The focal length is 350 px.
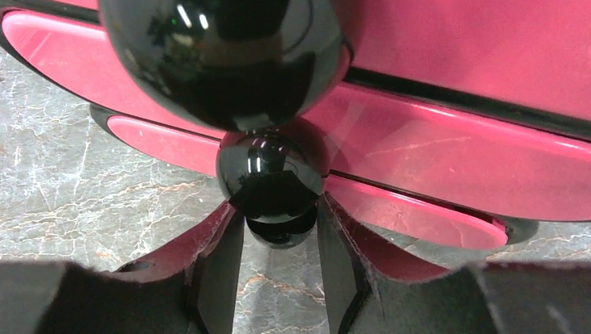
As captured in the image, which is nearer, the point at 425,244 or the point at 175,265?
the point at 175,265

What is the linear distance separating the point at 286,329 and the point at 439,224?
0.087m

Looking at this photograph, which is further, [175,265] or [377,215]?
[377,215]

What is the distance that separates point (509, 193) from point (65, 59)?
140 mm

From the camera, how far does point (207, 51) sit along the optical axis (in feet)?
0.175

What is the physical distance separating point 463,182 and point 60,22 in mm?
122

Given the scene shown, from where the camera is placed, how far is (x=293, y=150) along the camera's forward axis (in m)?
0.095

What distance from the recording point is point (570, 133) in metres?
0.077

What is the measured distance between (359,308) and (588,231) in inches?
7.12

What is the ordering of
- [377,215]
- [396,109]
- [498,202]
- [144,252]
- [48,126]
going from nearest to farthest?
[396,109] < [498,202] < [377,215] < [144,252] < [48,126]

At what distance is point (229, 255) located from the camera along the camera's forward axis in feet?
0.344

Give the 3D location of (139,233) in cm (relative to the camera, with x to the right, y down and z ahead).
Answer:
(-8.4, 3.6, 18.4)

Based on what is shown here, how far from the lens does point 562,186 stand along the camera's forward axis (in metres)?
0.092

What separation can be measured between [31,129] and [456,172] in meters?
0.234

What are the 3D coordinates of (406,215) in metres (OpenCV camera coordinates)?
(0.044, 0.019, 0.141)

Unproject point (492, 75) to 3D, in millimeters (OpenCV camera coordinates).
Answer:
(39, -18, 69)

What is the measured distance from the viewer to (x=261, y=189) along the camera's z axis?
0.098 m

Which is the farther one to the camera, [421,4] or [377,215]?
[377,215]

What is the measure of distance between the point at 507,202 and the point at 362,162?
4.4cm

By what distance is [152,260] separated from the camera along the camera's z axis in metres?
0.078

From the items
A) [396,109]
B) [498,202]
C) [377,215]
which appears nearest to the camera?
[396,109]

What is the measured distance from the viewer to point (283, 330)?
0.168 m

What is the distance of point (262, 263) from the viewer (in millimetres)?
178
